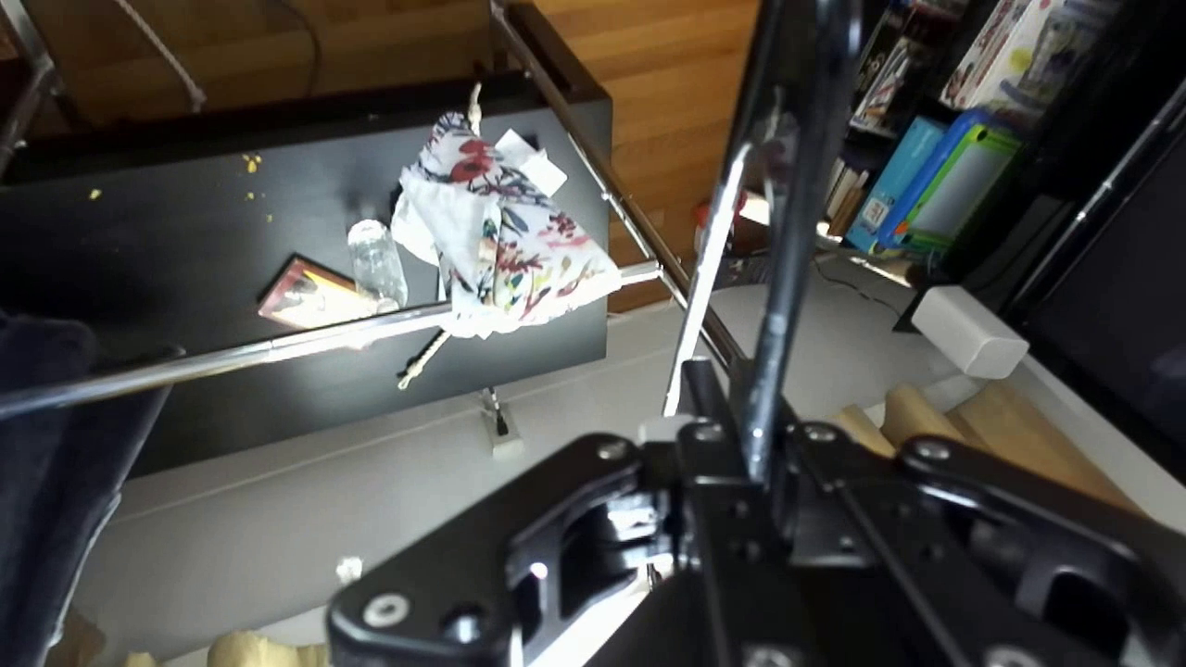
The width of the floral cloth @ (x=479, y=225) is 0.227 meters.
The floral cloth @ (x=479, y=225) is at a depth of 0.690 meters.
